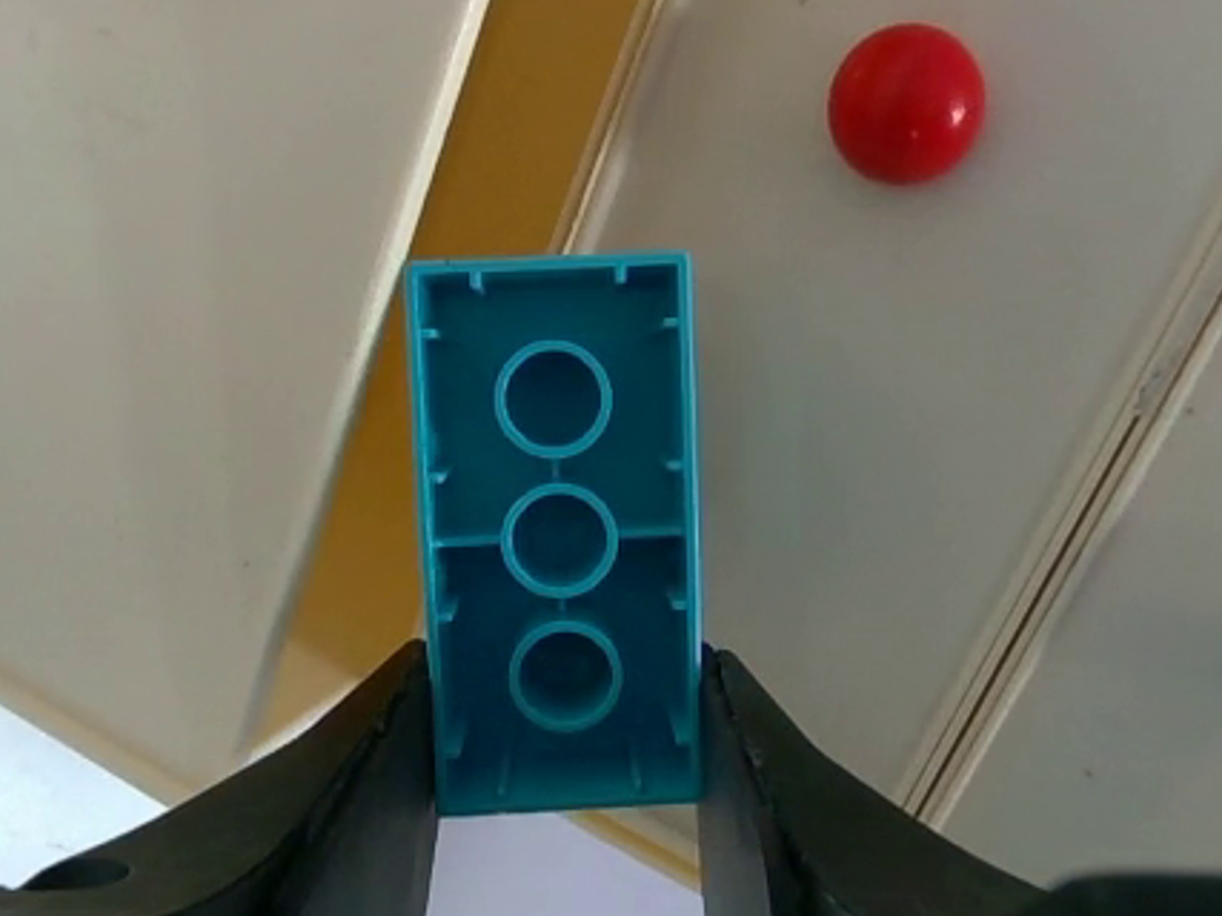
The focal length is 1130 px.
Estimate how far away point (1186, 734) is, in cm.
15.0
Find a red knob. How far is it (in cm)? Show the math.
Location: (908, 95)
Edge pixels: (905, 24), (905, 184)
Size in pixels = 184 - 24 = 160 px
True size ~ 1.9 cm
Depth = focal length * true size / size in pixels = 1130 * 1.9 / 160 = 13.4 cm
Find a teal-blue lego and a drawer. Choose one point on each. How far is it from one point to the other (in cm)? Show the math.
Teal-blue lego: at (550, 359), depth ~ 12.7 cm
Drawer: at (934, 353), depth ~ 14.9 cm
Difference across the image ~ 5.0 cm
Depth difference = 14.9 - 12.7 = 2.2 cm
Total distance = sqrt(difference across the image**2 + depth difference**2) = sqrt(5.0**2 + 2.2**2) = 5.5 cm
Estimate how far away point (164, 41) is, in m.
0.122
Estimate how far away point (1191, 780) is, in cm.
15.1
